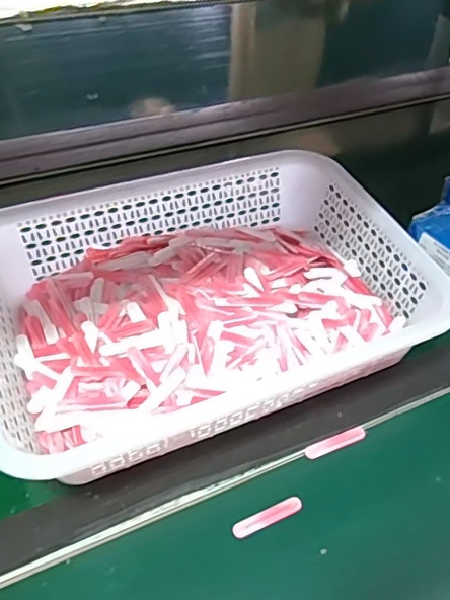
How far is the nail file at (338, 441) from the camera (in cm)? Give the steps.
Opposite edges: (304, 455), (365, 430)
Physical span ≈ 5.1 cm
Span in pixels = √((365 - 304)² + (455 - 430)²) = 66 px
Focal length ≈ 570 px
Distance from the camera = focal length · physical span / span in pixels = 570 · 5.1 / 66 = 44.0 cm
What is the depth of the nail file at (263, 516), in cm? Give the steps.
Opposite edges: (232, 534), (301, 501)
Physical span ≈ 5.3 cm
Span in pixels = √((301 - 232)² + (534 - 501)²) = 76 px
Distance from the camera = focal length · physical span / span in pixels = 570 · 5.3 / 76 = 39.8 cm
